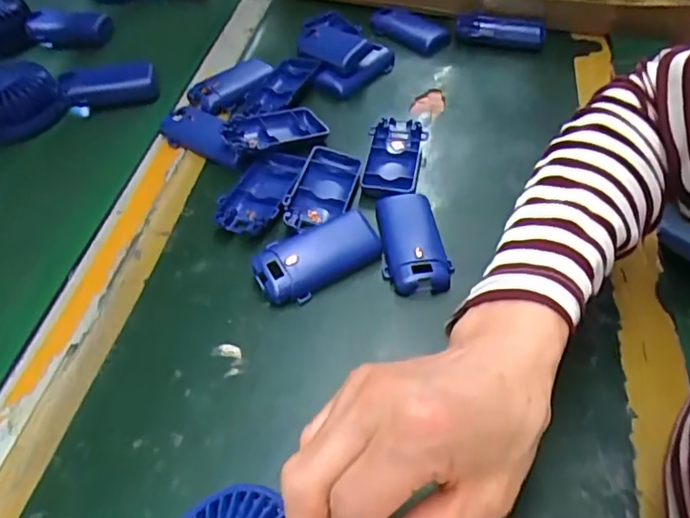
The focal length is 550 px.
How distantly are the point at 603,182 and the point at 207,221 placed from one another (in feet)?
0.984

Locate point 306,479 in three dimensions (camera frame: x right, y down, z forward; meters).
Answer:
(-0.014, 0.079, 0.198)

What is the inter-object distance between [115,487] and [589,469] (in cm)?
27.0

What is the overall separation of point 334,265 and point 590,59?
0.402 metres

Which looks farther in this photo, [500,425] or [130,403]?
[130,403]

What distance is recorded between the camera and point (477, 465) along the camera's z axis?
0.193 metres

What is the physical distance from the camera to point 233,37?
66.9 cm

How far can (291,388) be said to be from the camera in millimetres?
351

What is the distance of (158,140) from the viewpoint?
520 mm

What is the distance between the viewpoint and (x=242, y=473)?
1.027ft

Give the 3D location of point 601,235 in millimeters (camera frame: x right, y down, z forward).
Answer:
(126, -11, 270)

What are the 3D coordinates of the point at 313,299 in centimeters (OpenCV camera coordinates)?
(-2.3, 2.9, 39.9)

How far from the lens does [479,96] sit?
1.833ft

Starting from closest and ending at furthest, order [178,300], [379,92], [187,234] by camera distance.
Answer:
[178,300], [187,234], [379,92]

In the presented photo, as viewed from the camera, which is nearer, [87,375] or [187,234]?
[87,375]

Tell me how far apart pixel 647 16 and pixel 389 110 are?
0.953ft

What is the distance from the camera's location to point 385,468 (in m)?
0.188

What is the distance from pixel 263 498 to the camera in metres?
0.256

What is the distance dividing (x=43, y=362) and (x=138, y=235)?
119mm

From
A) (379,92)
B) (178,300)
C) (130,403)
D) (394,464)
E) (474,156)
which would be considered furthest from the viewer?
(379,92)

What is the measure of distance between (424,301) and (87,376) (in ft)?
0.763

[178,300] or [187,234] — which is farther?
[187,234]

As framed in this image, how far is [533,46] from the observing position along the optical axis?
24.46 inches
